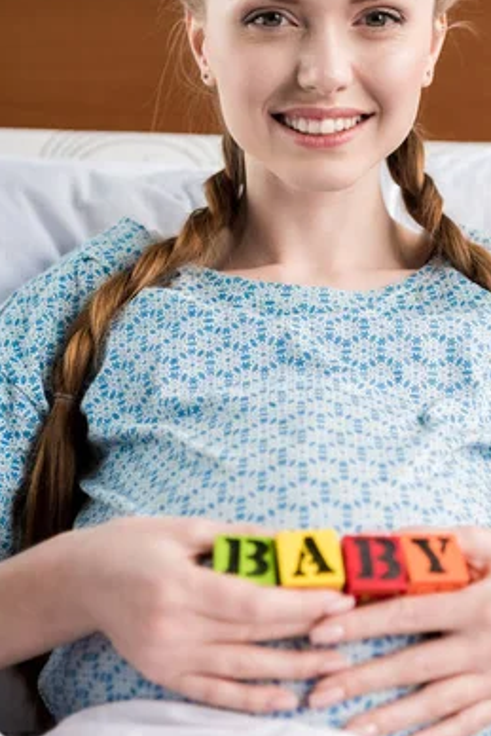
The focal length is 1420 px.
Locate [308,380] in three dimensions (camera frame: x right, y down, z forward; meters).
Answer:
(0.05, 0.01, 1.09)

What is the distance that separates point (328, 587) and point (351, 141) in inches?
16.4

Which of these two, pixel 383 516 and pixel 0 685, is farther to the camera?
pixel 0 685

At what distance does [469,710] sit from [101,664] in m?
0.25

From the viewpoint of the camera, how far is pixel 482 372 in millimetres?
1135

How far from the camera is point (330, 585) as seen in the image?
2.84 ft

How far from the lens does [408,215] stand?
1376 mm

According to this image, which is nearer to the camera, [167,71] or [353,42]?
[353,42]

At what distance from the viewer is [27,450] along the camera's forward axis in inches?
45.8

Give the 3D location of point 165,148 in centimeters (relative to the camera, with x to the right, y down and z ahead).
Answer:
(-10, -28, 180)

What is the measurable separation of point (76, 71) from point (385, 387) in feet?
3.21

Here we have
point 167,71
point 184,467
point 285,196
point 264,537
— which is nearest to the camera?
point 264,537

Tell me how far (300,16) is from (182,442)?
35 cm

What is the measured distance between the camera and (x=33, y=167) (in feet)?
4.95

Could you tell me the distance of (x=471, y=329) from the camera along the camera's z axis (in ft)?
3.79

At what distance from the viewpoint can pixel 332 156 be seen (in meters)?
1.14

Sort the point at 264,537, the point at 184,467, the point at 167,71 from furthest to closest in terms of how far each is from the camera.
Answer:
1. the point at 167,71
2. the point at 184,467
3. the point at 264,537

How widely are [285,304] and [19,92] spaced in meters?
0.91

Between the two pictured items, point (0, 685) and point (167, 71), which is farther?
point (167, 71)

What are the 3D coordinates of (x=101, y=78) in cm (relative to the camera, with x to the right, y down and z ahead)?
(-20, -39, 192)

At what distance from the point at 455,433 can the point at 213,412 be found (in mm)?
187

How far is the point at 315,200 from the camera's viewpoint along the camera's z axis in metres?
1.24

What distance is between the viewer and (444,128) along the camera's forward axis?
190cm
